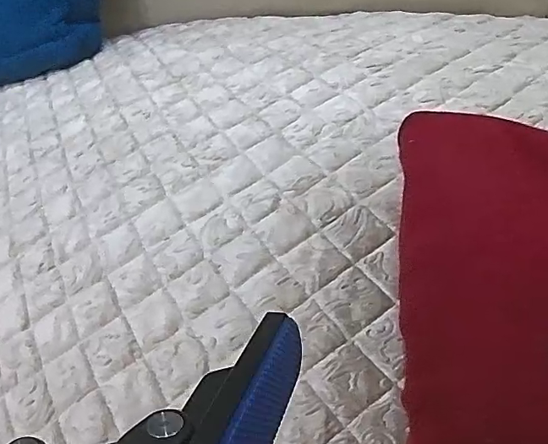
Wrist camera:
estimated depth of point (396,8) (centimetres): 50.7
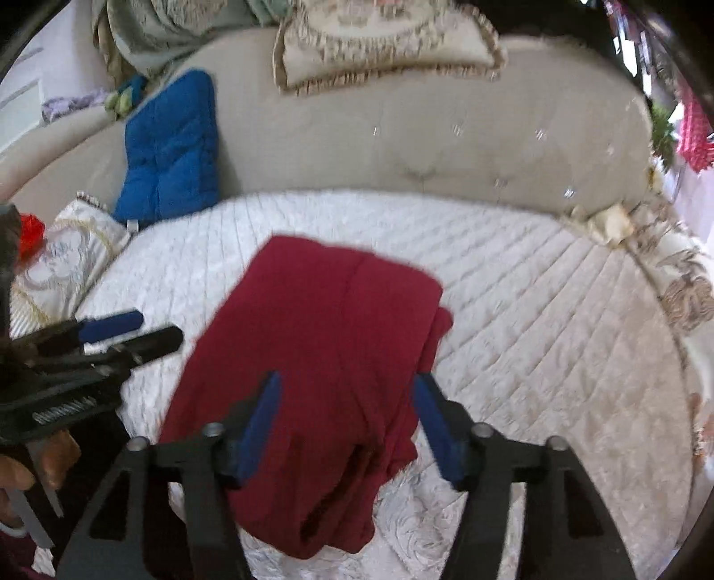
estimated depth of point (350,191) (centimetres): 53.0
